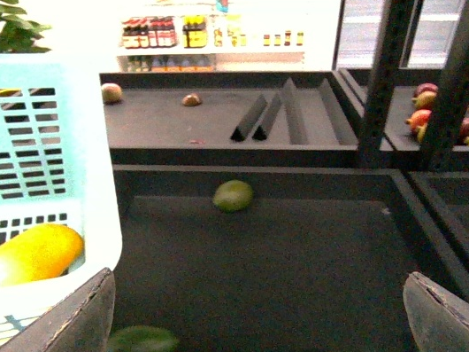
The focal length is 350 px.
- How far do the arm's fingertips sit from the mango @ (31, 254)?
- 311 millimeters
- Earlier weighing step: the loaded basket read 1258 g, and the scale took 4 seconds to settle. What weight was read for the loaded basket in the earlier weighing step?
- The loaded basket read 1258 g.
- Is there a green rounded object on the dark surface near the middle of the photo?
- Yes, a green rounded object is lying there.
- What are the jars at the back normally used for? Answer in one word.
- Storage
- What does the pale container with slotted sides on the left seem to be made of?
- Plastic
